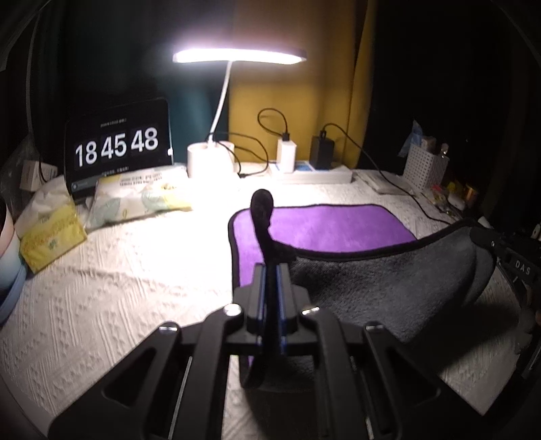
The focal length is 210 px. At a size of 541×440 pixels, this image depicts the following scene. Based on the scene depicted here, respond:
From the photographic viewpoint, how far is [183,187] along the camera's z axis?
309 millimetres

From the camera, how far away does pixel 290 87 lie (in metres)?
0.360

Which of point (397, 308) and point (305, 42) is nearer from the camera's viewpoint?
point (397, 308)

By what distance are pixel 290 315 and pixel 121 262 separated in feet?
0.773

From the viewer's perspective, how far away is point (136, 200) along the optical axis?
0.256m

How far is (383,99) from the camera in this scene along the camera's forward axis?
404 mm

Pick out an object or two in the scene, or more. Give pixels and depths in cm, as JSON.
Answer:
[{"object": "white bedspread", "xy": [118, 288], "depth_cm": 17.9}, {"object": "lamp", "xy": [237, 58], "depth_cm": 18.5}]

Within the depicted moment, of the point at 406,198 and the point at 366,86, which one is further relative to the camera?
the point at 406,198

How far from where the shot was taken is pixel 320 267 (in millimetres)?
154

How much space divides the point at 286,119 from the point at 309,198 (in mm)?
181

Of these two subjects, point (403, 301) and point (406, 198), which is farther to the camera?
point (406, 198)

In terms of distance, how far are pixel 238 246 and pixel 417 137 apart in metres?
0.521

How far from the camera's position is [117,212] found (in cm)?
24.9

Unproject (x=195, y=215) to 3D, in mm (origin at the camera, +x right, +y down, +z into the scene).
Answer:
(-113, -5, 301)

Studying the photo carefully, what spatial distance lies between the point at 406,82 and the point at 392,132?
0.525ft

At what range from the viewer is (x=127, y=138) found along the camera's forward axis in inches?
12.43

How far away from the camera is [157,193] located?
276mm

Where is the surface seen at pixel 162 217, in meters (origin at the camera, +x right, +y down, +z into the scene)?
(-0.165, -0.003, 0.289)
